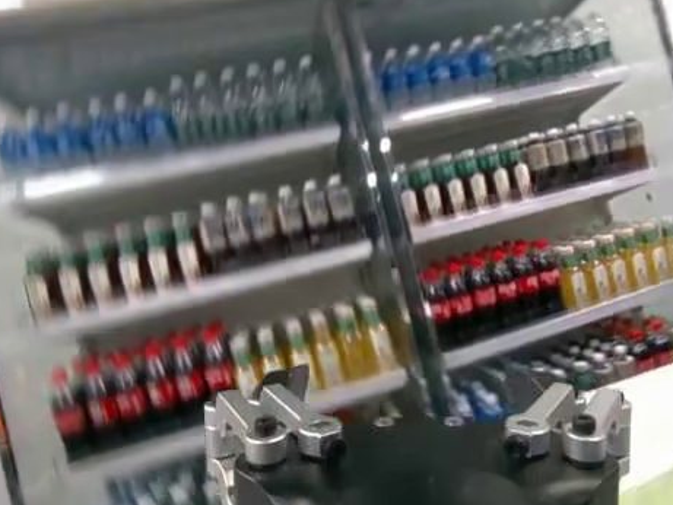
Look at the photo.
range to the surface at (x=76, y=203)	1284 millimeters
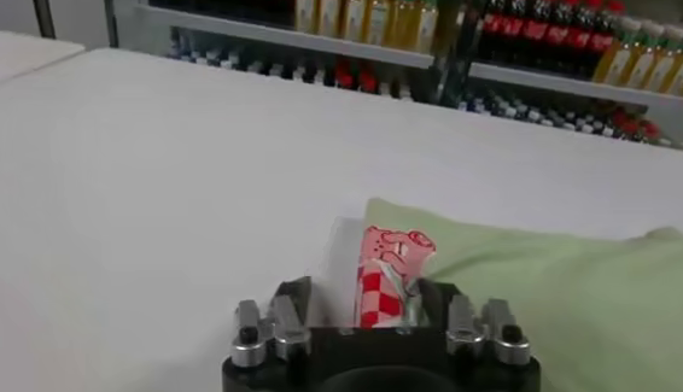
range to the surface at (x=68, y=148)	324 millimeters
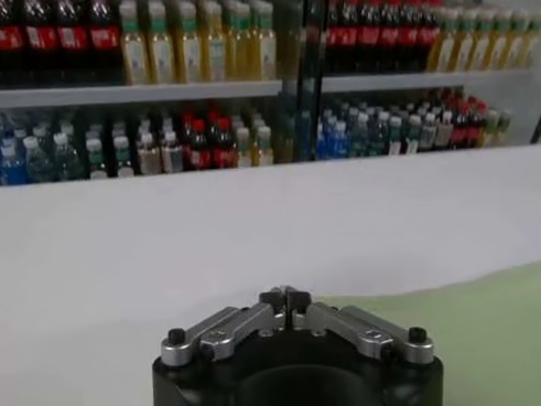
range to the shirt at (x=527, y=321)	235 millimeters
